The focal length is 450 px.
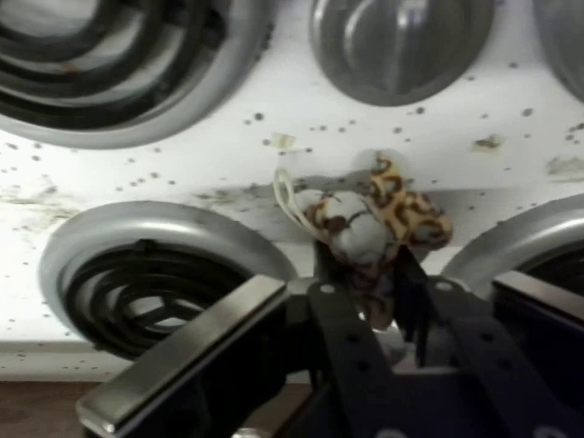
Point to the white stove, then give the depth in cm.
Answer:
[222,161], 17.9 cm

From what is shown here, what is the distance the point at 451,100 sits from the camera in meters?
0.156

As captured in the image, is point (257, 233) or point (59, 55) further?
point (257, 233)

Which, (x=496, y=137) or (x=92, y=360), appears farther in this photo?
(x=92, y=360)

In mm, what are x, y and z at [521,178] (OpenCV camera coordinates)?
(90, -16, 177)

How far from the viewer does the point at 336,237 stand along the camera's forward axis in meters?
0.154

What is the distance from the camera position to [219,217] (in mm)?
199

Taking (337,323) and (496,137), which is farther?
(496,137)

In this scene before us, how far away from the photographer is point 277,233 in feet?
0.669

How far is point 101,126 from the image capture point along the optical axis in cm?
15.3

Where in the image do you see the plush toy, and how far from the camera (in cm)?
[360, 235], 15.1 cm

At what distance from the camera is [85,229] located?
0.196m

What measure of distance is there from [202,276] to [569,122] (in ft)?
0.514

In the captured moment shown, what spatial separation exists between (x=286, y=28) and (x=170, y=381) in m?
0.109

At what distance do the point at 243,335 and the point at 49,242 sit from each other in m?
0.146

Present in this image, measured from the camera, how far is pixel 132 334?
0.234 metres

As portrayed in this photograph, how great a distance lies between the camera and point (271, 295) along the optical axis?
0.409 ft

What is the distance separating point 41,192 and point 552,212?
0.215 meters

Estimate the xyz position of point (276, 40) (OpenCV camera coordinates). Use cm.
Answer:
(-0.5, -5.8, 14.5)
